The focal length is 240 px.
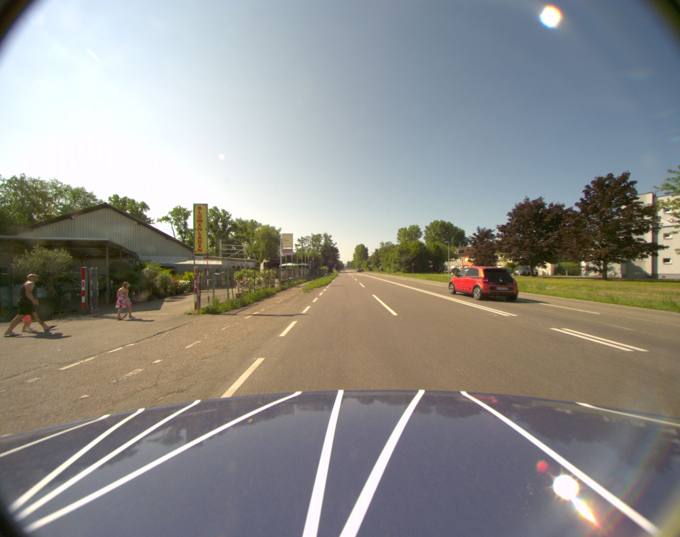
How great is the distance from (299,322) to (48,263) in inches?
451

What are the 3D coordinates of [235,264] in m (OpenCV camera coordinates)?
(-13.15, -0.89, 29.76)

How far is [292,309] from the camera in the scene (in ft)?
34.7

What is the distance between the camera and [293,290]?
65.7 feet

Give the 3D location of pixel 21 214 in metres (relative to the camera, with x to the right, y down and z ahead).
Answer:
(-35.02, -6.17, 26.11)

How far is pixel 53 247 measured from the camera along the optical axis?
12.5 meters

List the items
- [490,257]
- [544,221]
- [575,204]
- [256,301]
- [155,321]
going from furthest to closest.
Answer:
1. [490,257]
2. [544,221]
3. [575,204]
4. [256,301]
5. [155,321]

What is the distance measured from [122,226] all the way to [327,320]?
27226 mm

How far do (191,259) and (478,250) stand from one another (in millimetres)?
44415

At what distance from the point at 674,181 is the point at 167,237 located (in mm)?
42953

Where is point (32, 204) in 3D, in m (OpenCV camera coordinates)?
(-34.43, -7.38, 26.61)

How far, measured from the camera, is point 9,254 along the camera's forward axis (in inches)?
432

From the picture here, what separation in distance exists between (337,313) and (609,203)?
2860 cm

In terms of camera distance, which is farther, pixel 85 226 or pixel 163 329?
pixel 85 226

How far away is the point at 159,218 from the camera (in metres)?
79.3

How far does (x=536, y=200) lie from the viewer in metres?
30.4

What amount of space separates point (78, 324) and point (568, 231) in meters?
36.3

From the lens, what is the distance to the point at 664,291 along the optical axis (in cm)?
1427

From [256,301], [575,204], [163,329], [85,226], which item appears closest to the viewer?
[163,329]

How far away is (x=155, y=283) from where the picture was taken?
15.3 m

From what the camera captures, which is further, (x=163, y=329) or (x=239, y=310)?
(x=239, y=310)

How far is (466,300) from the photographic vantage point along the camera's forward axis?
11.4 metres

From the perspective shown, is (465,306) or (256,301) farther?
(256,301)
